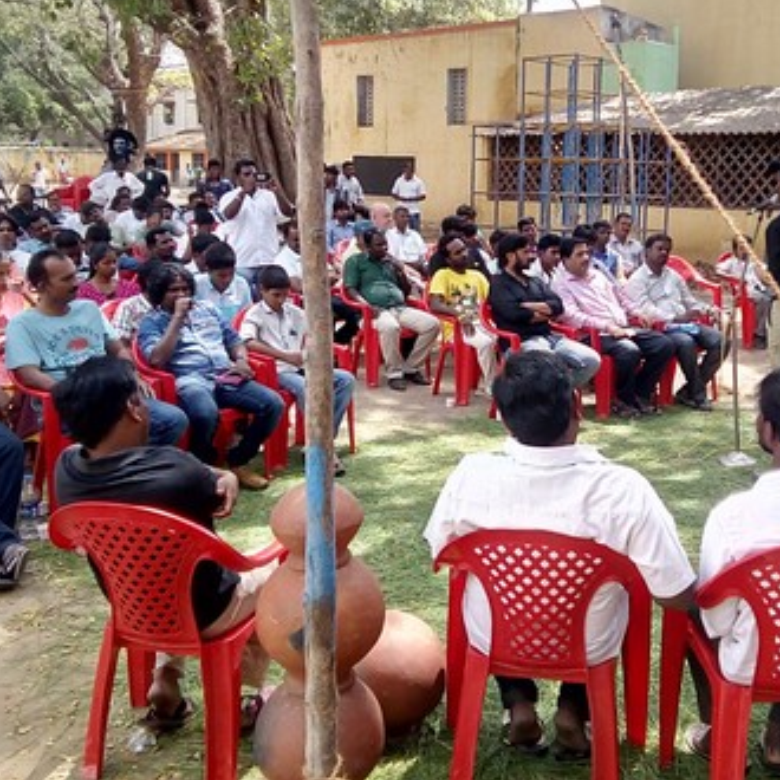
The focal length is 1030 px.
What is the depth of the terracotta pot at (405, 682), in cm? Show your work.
Edges: (395, 608), (395, 739)
Actual size: about 36.1 cm
Size in the image = 739 - 608 = 131 px
Distance = focal length * actual size / size in the image = 1030 * 36.1 / 131 = 283.8 cm
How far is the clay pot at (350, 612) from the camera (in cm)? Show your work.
Edges: (255, 619), (385, 619)
Actual size: about 31.2 cm
Size in the image = 385 - 255 = 130 px
Distance = focal length * actual size / size in the image = 1030 * 31.2 / 130 = 247.2 cm
